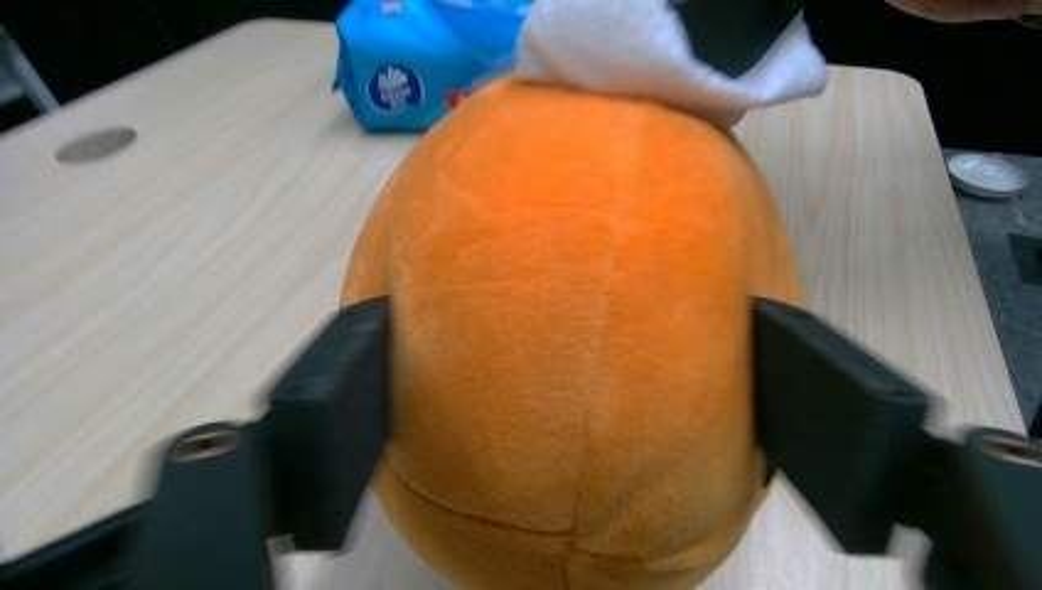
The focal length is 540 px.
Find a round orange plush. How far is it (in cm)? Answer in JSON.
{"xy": [573, 242], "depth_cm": 7.8}
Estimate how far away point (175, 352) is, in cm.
22.4
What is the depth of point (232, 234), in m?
0.281
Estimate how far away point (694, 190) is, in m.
0.085
